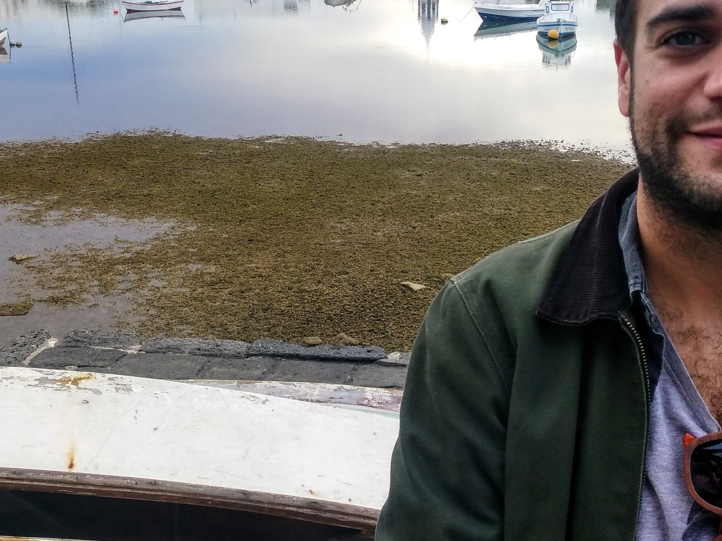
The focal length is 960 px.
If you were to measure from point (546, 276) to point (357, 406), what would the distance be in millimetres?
3868

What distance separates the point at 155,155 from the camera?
17.6 meters

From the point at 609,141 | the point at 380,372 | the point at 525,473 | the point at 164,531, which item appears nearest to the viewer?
the point at 525,473

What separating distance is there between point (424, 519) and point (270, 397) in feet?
11.2

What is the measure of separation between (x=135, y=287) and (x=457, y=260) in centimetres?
375

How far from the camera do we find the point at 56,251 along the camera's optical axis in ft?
40.6

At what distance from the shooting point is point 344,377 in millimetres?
7718

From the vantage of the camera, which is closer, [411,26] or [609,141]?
[609,141]

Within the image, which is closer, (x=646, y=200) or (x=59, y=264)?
(x=646, y=200)

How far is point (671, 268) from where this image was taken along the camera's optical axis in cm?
183

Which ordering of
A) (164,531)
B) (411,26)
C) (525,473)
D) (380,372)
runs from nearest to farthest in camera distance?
(525,473)
(164,531)
(380,372)
(411,26)

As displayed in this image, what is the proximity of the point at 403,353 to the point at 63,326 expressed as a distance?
3.77 metres

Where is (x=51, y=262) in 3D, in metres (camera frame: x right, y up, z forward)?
(-3.84, 0.11, 11.96)

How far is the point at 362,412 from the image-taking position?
16.6 ft

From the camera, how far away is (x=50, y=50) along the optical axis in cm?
3182

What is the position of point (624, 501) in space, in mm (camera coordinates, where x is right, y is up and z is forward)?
(459, -402, 1671)

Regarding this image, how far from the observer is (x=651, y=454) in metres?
1.71

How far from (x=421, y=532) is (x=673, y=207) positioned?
0.75 meters

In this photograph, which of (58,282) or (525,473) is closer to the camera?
(525,473)

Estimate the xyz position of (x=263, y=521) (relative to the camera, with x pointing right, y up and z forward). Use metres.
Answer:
(-0.43, -1.11, 4.29)

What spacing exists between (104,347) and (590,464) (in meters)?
7.34

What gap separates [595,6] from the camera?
42.5 meters

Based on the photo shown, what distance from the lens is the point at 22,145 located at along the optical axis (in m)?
18.6
